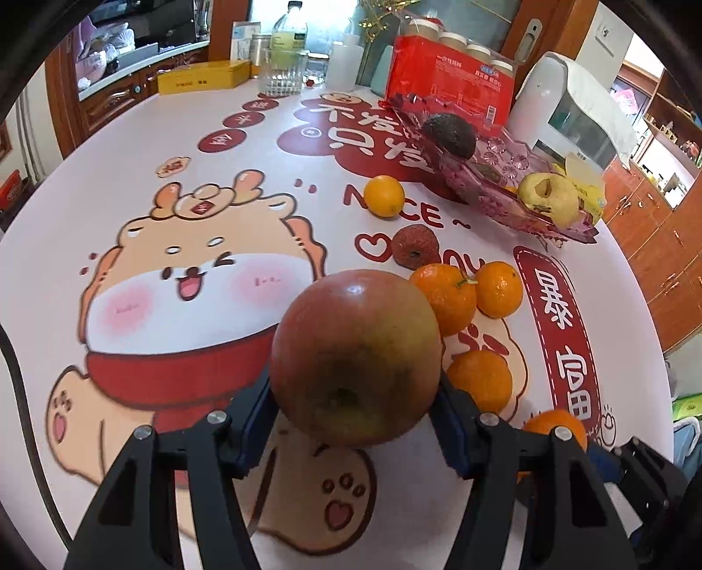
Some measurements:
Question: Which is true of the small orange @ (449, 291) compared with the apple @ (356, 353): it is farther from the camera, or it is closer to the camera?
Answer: Farther

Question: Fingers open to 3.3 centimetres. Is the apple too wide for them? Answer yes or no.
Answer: Yes

